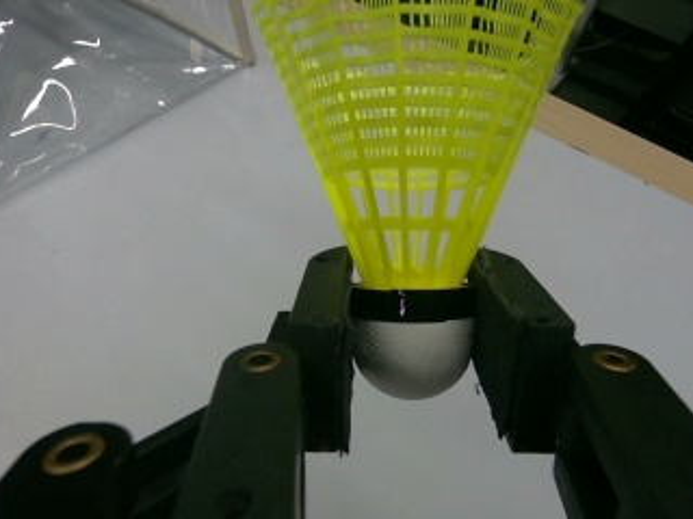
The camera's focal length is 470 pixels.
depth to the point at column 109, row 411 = 22 cm
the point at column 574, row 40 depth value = 145 cm
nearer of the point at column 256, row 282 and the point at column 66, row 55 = The point at column 256, row 282
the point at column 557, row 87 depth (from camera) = 151 cm
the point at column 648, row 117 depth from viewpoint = 88 cm
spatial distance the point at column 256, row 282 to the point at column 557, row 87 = 157 cm
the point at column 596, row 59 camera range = 163 cm
